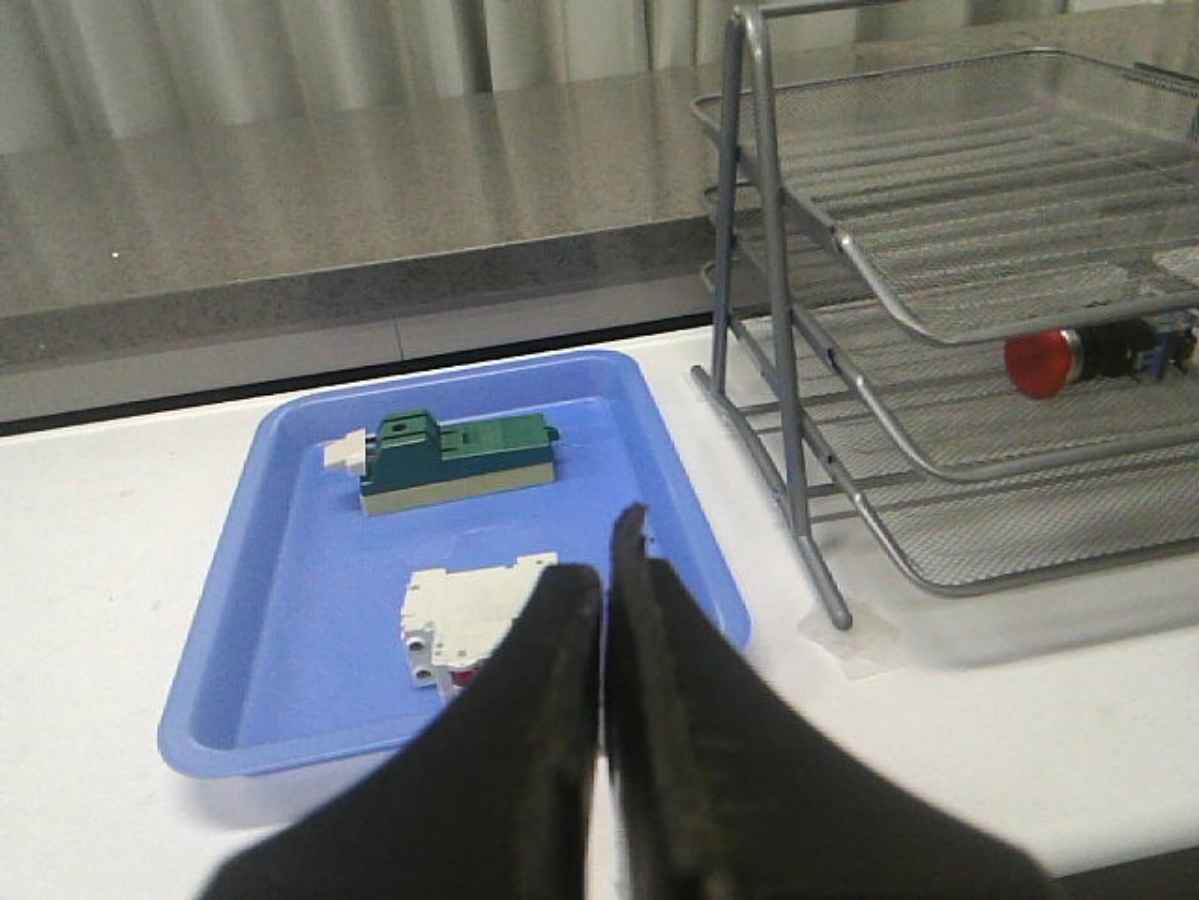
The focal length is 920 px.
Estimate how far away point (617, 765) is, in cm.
10.0
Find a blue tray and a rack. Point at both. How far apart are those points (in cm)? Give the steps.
Blue tray: at (293, 670), depth ≈ 45.8 cm
Rack: at (926, 214), depth ≈ 48.7 cm
Offset across the image ≈ 39.9 cm
Depth offset = 48.7 − 45.8 = 2.9 cm
Straight-line distance = √(offset across the image² + depth offset²) = √(39.9² + 2.9²) = 40.0 cm
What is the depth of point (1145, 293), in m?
0.375
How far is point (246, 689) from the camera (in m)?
0.446
